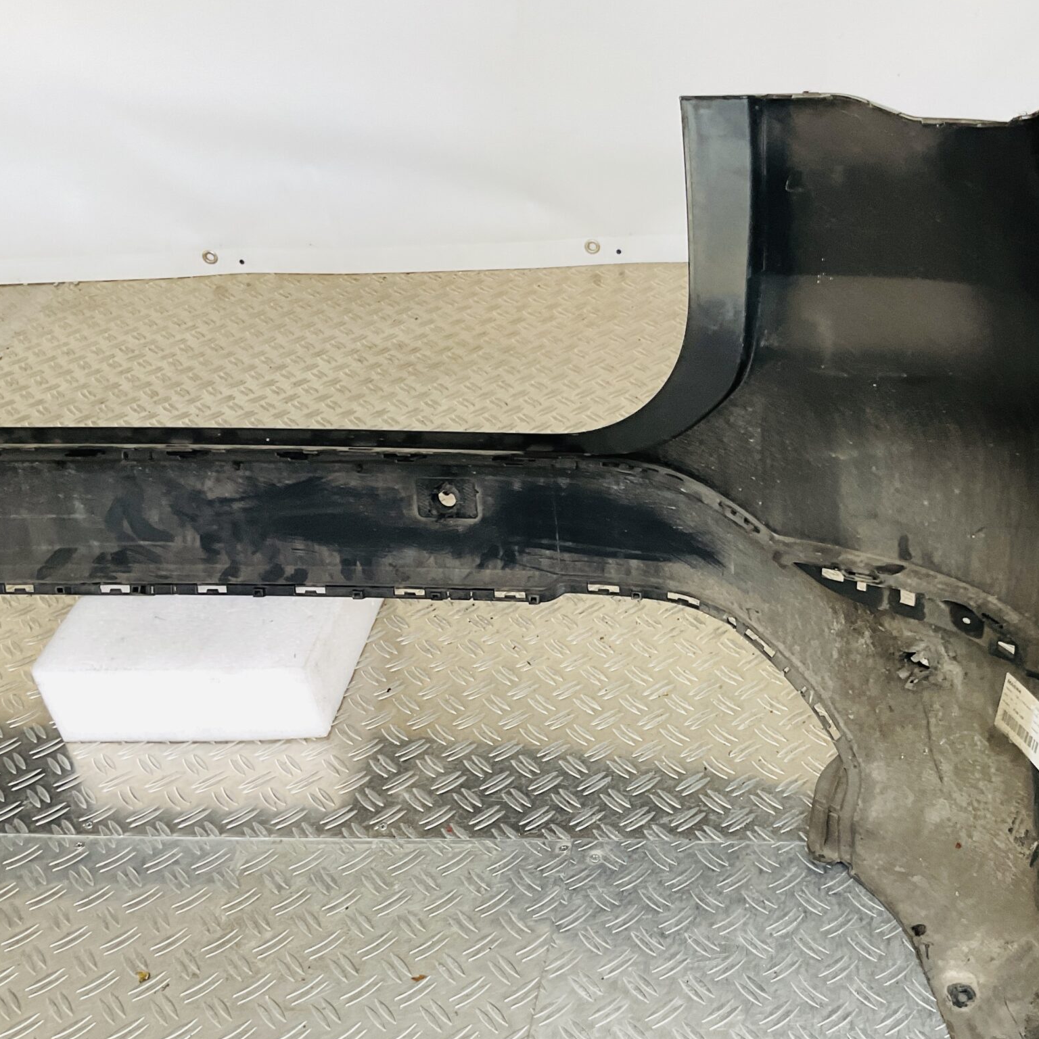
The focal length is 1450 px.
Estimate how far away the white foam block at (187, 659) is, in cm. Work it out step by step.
Edges: (33, 668), (355, 668)
Real size ~ 31.0 cm
Size in the image = 355 - 33 = 322 px
Depth = focal length * real size / size in the image = 1450 * 31.0 / 322 = 139.6 cm
